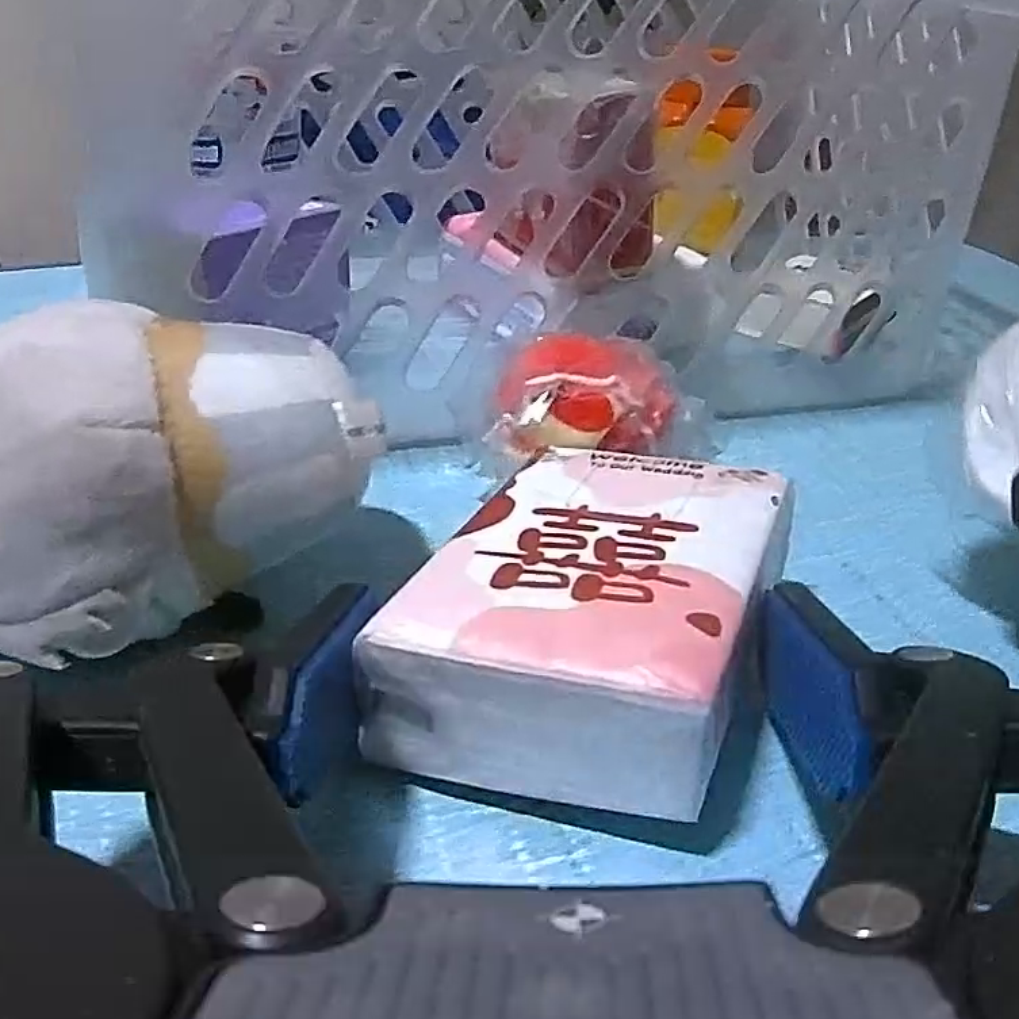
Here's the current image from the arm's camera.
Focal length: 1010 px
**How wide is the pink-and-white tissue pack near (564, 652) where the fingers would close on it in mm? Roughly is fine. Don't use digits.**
forty-seven millimetres

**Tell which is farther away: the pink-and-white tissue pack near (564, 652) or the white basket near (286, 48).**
the white basket

